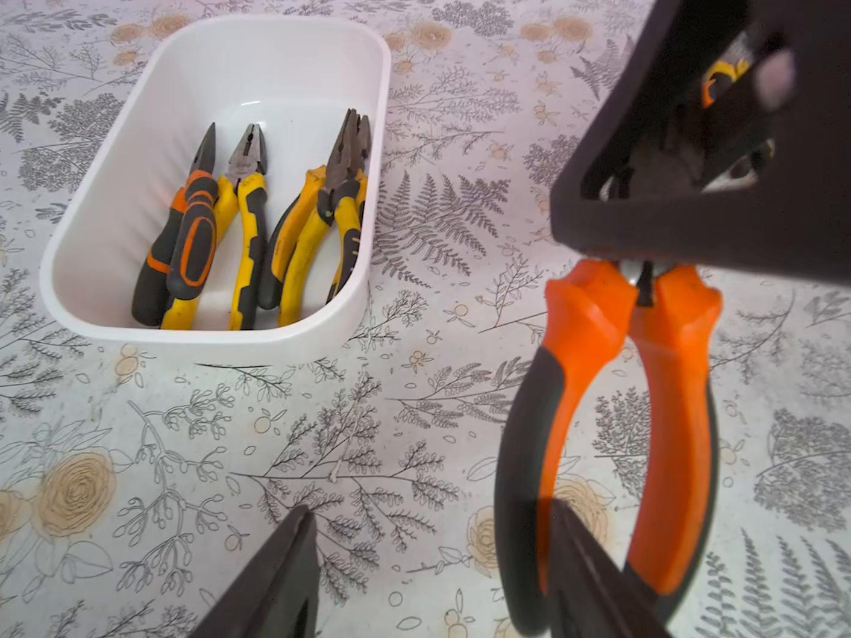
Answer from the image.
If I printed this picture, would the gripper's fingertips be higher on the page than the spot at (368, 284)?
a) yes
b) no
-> b) no
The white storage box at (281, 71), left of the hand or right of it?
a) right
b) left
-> b) left
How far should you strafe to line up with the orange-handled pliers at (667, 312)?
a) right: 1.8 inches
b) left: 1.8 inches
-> a) right: 1.8 inches
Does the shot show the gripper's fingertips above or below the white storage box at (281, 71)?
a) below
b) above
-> a) below
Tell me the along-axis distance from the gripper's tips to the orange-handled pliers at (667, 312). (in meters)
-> 0.011 meters.
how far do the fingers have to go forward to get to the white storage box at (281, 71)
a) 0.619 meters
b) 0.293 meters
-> b) 0.293 meters
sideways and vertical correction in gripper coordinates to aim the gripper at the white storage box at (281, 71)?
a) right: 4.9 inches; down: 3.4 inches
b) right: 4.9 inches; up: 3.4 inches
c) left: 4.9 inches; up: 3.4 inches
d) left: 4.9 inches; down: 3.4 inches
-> c) left: 4.9 inches; up: 3.4 inches
